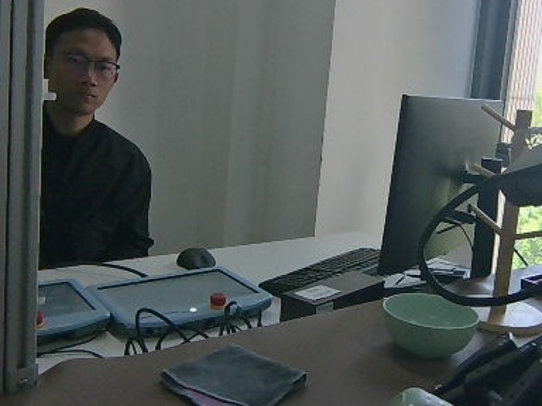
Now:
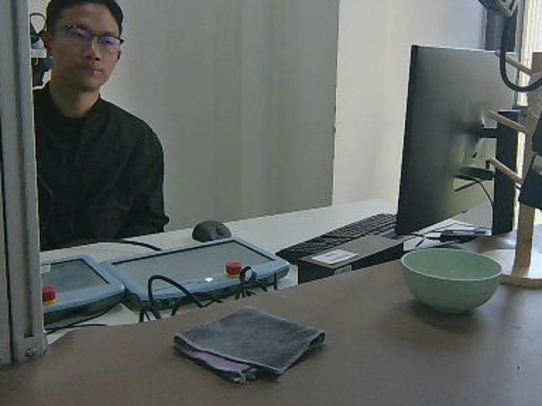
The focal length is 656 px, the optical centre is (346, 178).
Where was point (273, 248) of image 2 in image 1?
[256, 279]
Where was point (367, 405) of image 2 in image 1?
out of view
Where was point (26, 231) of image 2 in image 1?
[26, 259]
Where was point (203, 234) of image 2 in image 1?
[188, 261]
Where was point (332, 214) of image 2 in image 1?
[315, 246]
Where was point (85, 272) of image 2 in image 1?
[71, 296]
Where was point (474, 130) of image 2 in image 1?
[458, 175]
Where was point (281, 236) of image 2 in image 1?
[265, 266]
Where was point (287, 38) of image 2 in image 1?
[279, 67]
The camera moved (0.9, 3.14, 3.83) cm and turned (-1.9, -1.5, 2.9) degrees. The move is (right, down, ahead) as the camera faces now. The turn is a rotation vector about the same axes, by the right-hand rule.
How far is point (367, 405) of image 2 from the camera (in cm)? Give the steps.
Match in image 1: out of view, so can't triangulate
Depth ≈ 61.4 cm
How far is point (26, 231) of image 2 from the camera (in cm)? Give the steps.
Match in image 1: (26, 259)
Lens distortion: small
With the camera's turn undone = (26, 259) rotated by (1.9, 1.5, -2.9) degrees = (52, 252)
Shift in x = 52 - 26 = 26 px
Pixels from centre = 52 - 346 = -294 px
Depth = (focal length * move right - pixels from centre * move ahead) / shift = (656 * 0.9 - (-294) * 3.83) / 26 = (590.4 - (-1126.02)) / 26 = 1716.42 / 26 = 66.0 cm
